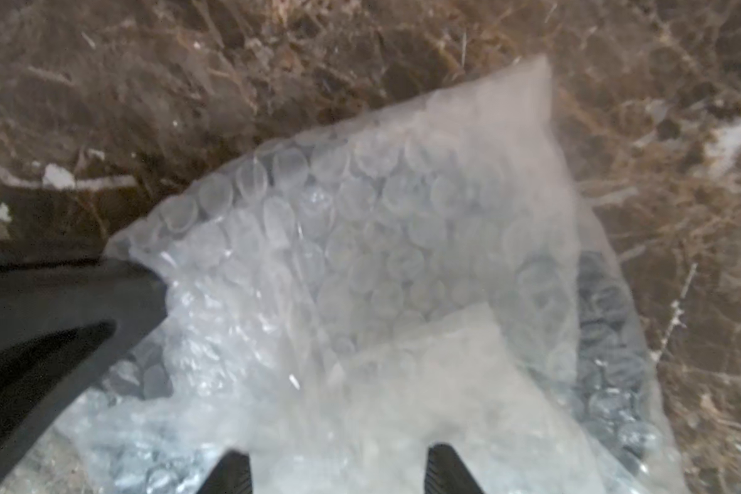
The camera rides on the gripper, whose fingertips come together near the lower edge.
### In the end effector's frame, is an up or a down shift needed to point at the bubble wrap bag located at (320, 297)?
Up

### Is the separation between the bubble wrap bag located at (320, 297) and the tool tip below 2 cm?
No

